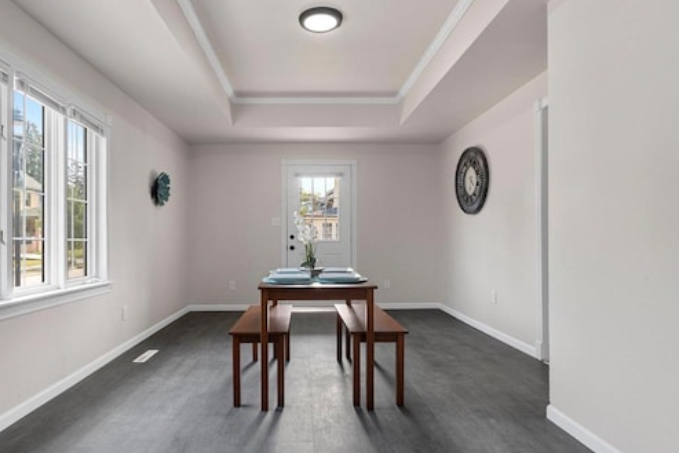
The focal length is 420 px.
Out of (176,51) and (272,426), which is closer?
(272,426)

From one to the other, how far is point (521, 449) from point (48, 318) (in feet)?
9.08

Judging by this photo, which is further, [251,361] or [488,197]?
[488,197]

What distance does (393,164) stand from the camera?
5923 millimetres

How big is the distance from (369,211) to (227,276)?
216cm

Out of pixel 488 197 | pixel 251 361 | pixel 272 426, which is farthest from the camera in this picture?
pixel 488 197

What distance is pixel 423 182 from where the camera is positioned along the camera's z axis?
5.96m

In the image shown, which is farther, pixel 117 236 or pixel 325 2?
pixel 117 236

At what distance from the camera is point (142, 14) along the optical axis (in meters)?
2.37

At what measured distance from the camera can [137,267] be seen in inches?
156

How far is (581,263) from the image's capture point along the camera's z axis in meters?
2.17

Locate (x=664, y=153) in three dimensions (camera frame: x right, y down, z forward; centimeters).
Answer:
(125, -28, 172)

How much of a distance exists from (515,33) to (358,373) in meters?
2.35

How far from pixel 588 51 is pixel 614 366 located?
1474mm

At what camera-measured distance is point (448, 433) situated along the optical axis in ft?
7.21

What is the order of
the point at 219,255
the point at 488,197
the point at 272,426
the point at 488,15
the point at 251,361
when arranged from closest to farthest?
the point at 272,426
the point at 488,15
the point at 251,361
the point at 488,197
the point at 219,255

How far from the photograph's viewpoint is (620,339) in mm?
1909

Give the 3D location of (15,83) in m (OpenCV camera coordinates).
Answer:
(-1.83, -0.81, 2.28)

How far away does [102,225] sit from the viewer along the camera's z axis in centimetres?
331

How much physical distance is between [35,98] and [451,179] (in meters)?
4.49

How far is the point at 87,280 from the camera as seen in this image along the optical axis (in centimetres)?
312

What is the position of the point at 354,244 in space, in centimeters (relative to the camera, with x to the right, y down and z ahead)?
(20, 25, 585)

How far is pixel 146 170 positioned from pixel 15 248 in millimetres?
1996
